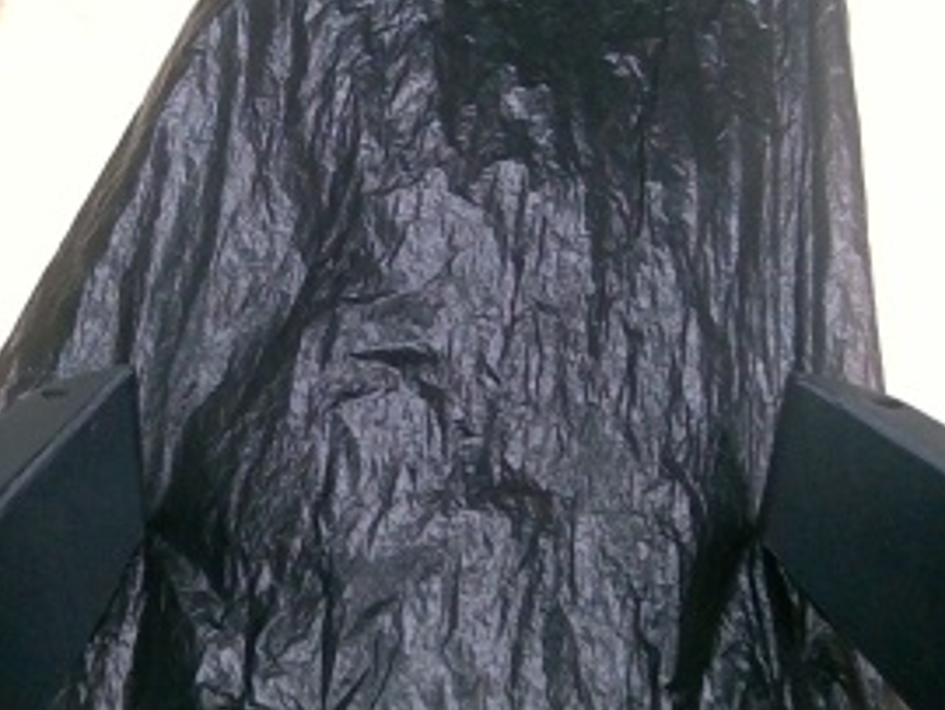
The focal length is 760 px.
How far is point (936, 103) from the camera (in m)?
0.145
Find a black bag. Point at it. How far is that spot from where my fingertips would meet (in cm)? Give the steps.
Where the fingertips would meet: at (437, 394), depth ≈ 11.2 cm
Black bag: at (460, 368), depth ≈ 9.7 cm
Forward = object depth - fingertip depth = 9.7 - 11.2 = -1.5 cm
Right of the fingertips ≈ 0.2 cm
Down from the fingertips ≈ -0.4 cm
Distance = sqrt(forward^2 + right^2 + down^2) = sqrt((-1.5)^2 + 0.2^2 + (-0.4)^2) = 1.6 cm
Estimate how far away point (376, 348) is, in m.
0.098
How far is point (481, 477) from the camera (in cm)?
9.1
